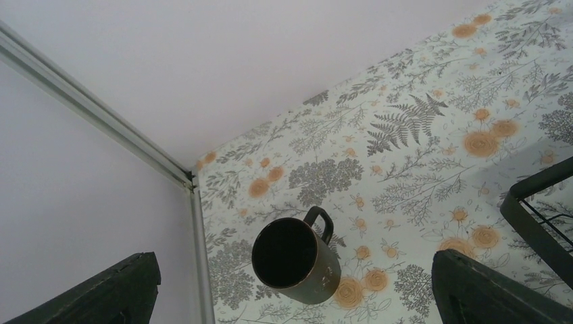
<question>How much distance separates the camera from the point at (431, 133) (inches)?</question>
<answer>About 18.5 in.</answer>
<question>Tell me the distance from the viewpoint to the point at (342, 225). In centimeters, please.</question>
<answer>I'd estimate 44.2 cm.</answer>
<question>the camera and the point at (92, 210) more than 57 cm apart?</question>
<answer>no</answer>
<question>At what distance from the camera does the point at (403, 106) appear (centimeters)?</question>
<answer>Looks like 51.8 cm.</answer>
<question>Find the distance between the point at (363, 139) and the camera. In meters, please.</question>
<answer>Somewhere near 0.512 m.</answer>
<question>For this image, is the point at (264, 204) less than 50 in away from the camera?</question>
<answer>yes</answer>
